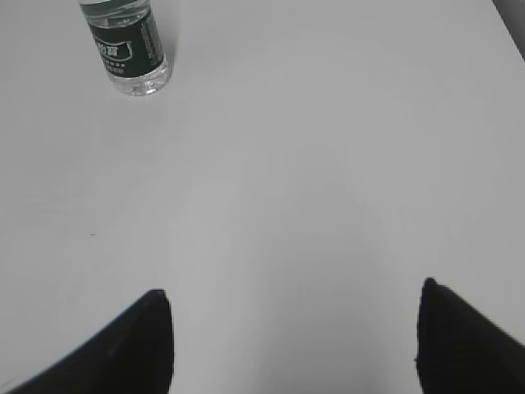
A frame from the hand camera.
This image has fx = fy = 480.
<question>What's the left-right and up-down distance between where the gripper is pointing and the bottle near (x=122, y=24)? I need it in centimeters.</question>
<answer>14.4 centimeters to the left and 5.1 centimeters up, then it's aligned.</answer>
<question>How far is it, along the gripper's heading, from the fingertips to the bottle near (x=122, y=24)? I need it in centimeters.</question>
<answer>Approximately 35.2 centimeters.</answer>
